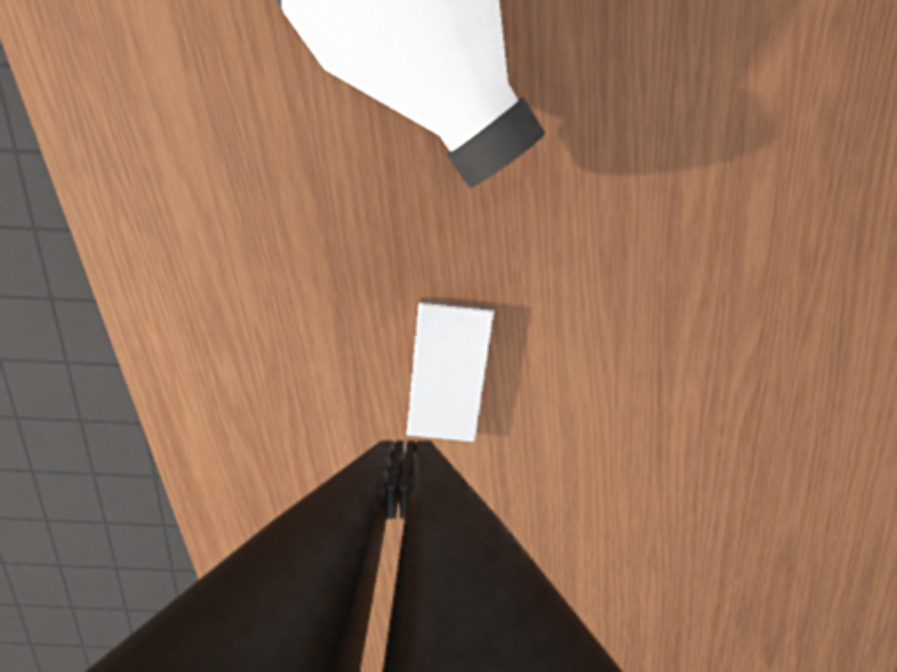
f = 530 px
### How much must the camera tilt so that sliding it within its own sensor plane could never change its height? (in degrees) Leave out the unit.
21

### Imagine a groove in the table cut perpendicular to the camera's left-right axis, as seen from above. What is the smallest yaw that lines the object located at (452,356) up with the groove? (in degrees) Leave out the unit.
4

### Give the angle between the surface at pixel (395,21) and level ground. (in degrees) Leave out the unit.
29

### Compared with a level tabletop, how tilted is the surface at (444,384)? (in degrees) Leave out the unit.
0

